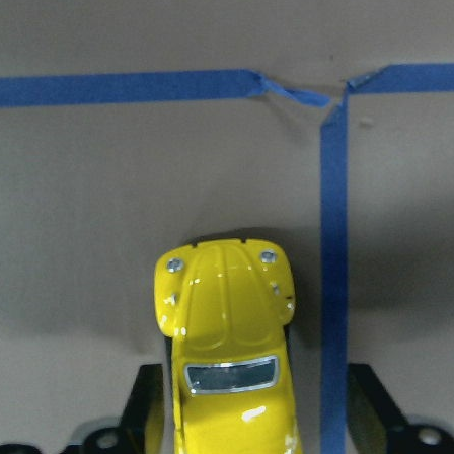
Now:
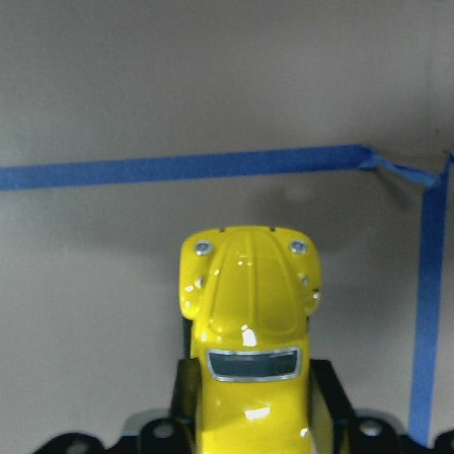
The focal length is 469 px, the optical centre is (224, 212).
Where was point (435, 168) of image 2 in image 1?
[332, 99]
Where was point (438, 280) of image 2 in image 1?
[343, 232]
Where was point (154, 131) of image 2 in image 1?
[14, 45]
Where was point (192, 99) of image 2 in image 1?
[58, 9]
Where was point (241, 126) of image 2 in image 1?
[115, 42]
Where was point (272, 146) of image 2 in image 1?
[150, 67]
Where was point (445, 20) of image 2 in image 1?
out of view
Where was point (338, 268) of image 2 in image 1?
[231, 216]
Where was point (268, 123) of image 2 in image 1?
[145, 40]
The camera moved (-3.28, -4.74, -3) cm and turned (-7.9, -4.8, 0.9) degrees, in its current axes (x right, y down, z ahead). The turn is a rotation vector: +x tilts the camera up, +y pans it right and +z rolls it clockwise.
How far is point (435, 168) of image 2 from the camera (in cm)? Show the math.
Same point in image 1: (332, 99)
Lens distortion: small
Corrected for the turn = (332, 99) rotated by (7.9, 4.8, -0.9) degrees = (378, 22)
Disparity in y = 22 - 168 = -146 px
Pixels from centre = 22 - 212 = -190 px
Depth = (focal length × move down - pixels from centre × move ahead) / disparity = (469 × (-4.74) - (-190) × (-3)) / (-146) = (-2223.06 - 570) / (-146) = -2793.06 / (-146) = 19.1 cm
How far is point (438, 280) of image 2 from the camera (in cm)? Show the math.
Same point in image 1: (343, 232)
Lens distortion: small
Corrected for the turn = (343, 232) rotated by (7.9, 4.8, -0.9) degrees = (386, 165)
Disparity in y = 165 - 280 = -115 px
Pixels from centre = 165 - 212 = -47 px
Depth = (focal length × move down - pixels from centre × move ahead) / disparity = (469 × (-4.74) - (-47) × (-3)) / (-115) = (-2223.06 - 141) / (-115) = -2364.06 / (-115) = 20.6 cm
